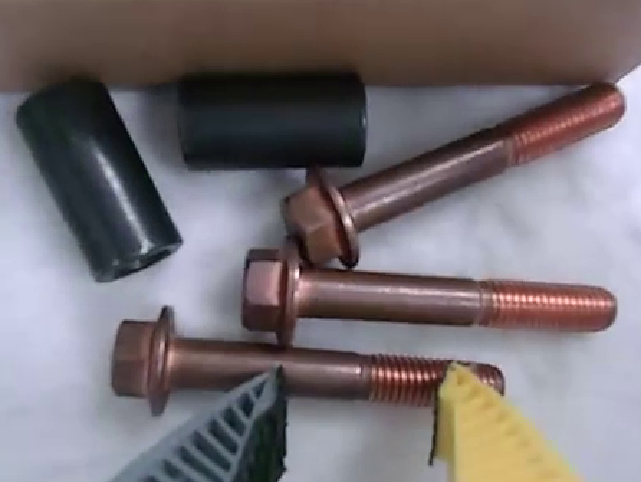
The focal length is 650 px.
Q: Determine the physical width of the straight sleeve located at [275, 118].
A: Roughly 2 centimeters
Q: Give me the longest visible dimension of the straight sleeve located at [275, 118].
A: Roughly 5 centimeters
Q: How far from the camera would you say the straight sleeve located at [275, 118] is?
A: Roughly 16 centimeters
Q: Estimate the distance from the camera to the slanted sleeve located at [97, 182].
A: Roughly 16 centimeters
